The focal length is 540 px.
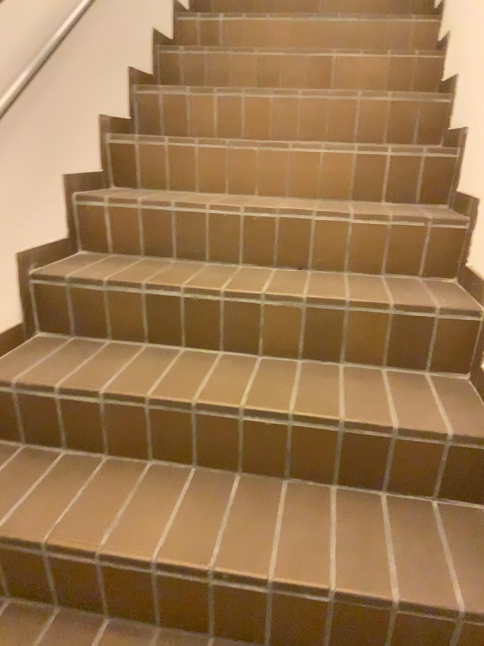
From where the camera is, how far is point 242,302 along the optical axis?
137 centimetres

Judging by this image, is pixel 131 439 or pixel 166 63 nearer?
pixel 131 439

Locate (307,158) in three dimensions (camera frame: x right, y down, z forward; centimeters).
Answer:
(22, -52, 178)

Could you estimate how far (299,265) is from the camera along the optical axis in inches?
63.7

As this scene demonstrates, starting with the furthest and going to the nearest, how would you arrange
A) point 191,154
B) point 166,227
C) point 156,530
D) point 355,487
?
point 191,154, point 166,227, point 355,487, point 156,530

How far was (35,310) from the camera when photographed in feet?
4.88

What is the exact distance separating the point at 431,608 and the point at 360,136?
5.08ft

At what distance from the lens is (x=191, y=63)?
233cm

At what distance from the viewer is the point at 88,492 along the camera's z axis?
114cm

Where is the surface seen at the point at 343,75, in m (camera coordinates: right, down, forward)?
(0.40, -0.95, 2.13)

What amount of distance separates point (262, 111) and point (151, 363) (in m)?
1.14

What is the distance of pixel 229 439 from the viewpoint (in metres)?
1.19

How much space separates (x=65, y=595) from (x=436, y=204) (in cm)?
146

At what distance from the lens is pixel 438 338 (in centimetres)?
134

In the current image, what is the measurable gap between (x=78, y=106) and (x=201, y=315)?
0.82 m

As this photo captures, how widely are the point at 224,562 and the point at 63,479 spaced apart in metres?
0.43

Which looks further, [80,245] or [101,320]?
[80,245]

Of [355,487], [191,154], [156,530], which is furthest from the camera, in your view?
[191,154]

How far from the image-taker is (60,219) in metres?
1.65

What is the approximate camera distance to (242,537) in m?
1.03

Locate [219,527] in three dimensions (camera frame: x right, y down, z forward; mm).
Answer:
(-42, 413, 1056)

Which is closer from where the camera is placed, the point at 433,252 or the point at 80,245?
the point at 433,252

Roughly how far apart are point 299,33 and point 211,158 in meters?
1.03
